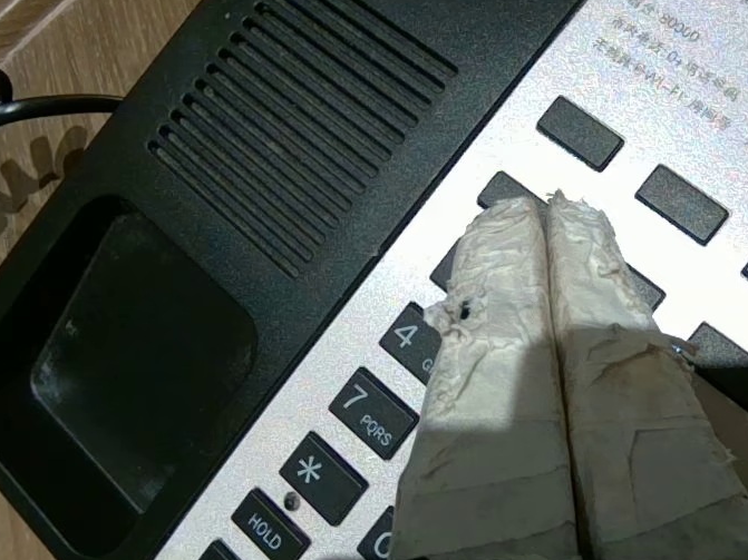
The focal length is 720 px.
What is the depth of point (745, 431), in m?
0.117
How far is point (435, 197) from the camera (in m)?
0.137
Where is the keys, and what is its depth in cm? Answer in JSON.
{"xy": [576, 131], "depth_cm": 13.1}
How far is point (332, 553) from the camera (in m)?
0.131
